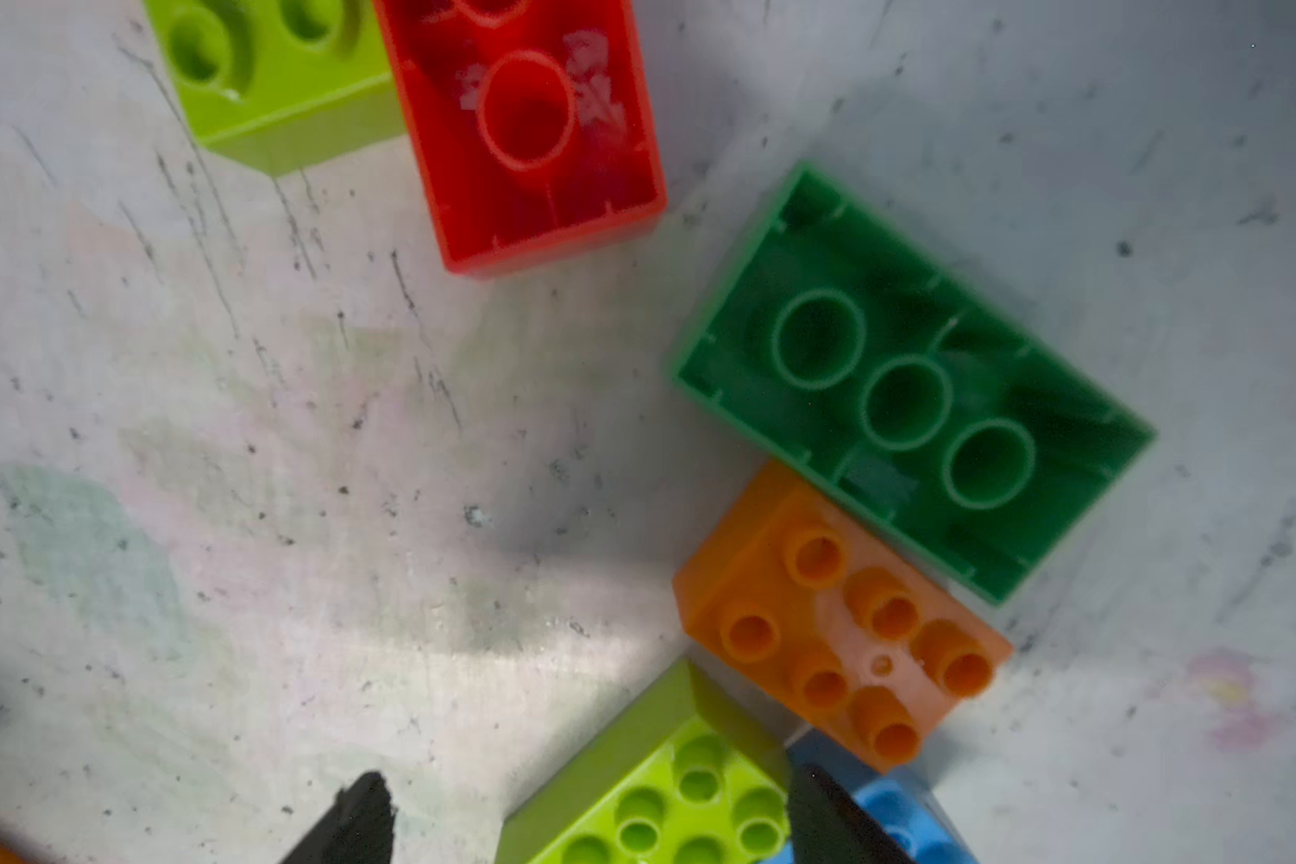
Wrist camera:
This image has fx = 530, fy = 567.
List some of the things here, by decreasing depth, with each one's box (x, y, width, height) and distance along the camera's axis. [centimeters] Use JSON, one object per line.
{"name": "orange toy brick", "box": [674, 460, 338, 312], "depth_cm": 9.1}
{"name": "dark green toy brick", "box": [673, 163, 482, 441], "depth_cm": 7.7}
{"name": "lime green toy brick", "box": [145, 0, 260, 177], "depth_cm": 7.6}

